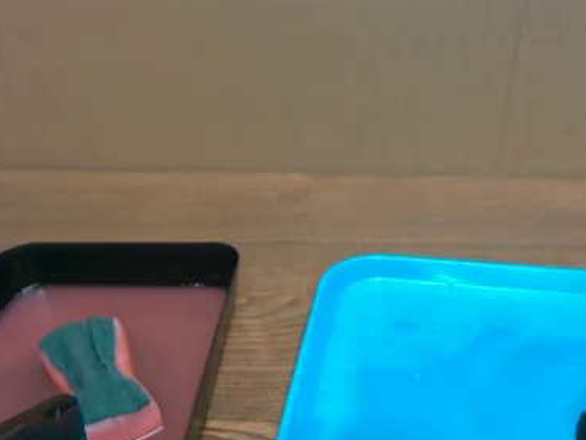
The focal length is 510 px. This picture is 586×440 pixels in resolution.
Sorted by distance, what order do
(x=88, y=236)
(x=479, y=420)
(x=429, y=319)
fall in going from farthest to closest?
(x=88, y=236)
(x=429, y=319)
(x=479, y=420)

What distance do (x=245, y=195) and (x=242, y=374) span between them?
27.2 cm

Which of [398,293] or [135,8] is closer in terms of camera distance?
[398,293]

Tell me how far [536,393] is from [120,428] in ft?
0.789

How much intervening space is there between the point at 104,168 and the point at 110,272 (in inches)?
10.95

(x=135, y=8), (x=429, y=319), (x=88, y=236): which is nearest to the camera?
(x=429, y=319)

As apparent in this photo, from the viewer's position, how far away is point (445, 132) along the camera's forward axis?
58.2 cm

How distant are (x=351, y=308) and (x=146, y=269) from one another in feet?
0.540

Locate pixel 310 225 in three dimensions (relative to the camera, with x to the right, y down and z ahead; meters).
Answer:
(0.018, 0.006, 0.501)

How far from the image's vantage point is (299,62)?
0.568m

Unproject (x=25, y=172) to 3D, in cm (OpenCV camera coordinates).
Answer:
(-32.7, -5.8, 65.5)

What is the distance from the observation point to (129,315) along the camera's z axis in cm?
38.1

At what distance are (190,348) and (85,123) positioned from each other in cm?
39.2

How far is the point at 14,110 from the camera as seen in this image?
63.8 cm

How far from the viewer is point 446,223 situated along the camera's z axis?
491 millimetres

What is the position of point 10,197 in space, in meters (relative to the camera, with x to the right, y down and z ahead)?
(-0.312, -0.025, 0.591)

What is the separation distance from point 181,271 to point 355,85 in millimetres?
295

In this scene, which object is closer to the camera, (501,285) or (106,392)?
(106,392)

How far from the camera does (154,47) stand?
1.909 ft

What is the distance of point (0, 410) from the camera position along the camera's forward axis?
30.7 cm

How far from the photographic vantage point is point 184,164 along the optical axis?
0.640 m

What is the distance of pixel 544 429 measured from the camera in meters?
0.273
